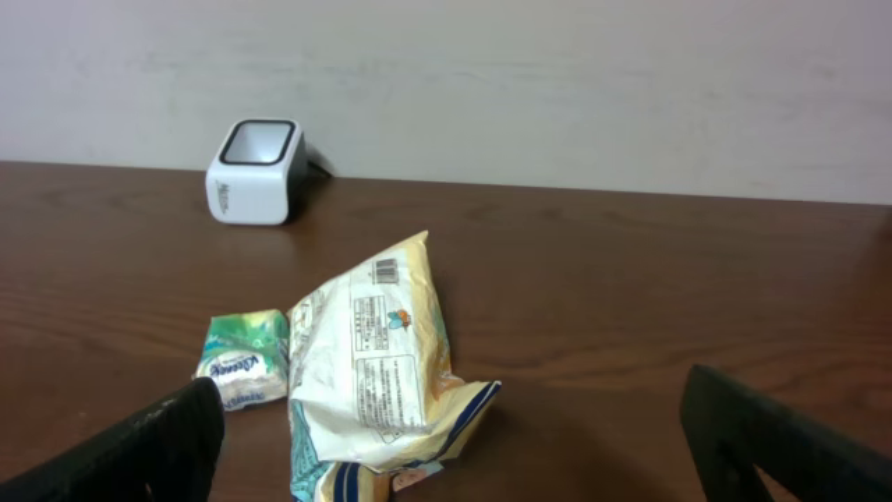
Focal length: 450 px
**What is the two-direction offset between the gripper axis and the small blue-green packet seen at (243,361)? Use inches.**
4.8 inches to the left and 4.2 inches down

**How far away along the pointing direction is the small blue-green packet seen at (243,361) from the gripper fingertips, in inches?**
5.9 inches

